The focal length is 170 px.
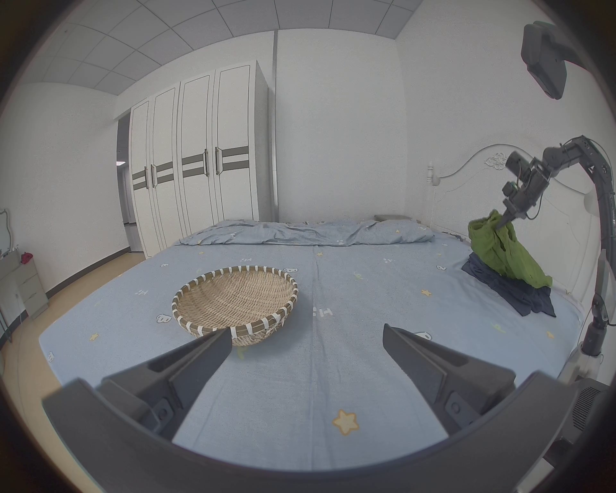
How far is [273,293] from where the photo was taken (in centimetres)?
43.5

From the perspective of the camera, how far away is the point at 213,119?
109.7cm

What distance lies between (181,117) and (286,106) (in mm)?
1084

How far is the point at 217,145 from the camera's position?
3.867 feet

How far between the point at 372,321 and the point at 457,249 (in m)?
0.85

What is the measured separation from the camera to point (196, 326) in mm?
227

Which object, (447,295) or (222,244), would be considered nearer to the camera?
(447,295)

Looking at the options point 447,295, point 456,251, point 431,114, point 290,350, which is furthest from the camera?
point 431,114

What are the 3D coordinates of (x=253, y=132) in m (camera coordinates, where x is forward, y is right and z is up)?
(1.161, -0.443, 0.928)

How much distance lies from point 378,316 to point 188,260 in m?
0.81

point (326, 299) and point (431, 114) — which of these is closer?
point (326, 299)

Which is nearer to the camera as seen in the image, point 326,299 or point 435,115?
point 326,299

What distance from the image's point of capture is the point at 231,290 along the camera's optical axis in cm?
44.8

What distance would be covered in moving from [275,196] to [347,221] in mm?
1014

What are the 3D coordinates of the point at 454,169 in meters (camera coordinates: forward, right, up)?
(0.926, 1.093, 0.580)

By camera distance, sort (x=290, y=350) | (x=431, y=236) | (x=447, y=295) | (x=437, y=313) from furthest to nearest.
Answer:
(x=431, y=236), (x=447, y=295), (x=437, y=313), (x=290, y=350)

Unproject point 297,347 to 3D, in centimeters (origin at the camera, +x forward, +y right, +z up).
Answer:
(29.0, -2.0, -19.3)

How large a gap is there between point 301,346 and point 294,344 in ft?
0.05

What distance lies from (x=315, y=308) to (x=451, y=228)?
1.29 metres

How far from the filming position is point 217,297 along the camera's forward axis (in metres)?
0.41

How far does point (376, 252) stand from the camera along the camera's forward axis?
2.477ft

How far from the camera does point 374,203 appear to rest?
1.83 meters

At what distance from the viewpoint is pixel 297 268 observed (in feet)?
2.02
